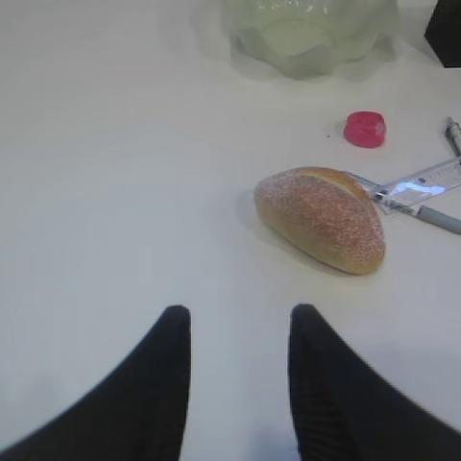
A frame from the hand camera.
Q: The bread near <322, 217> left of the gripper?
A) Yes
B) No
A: B) No
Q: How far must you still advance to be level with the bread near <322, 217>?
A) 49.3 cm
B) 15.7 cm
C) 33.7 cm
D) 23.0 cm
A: D) 23.0 cm
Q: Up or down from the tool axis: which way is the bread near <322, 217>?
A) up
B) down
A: B) down
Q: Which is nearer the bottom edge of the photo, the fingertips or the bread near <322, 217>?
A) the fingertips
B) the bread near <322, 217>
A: A) the fingertips
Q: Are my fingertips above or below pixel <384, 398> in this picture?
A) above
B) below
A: A) above
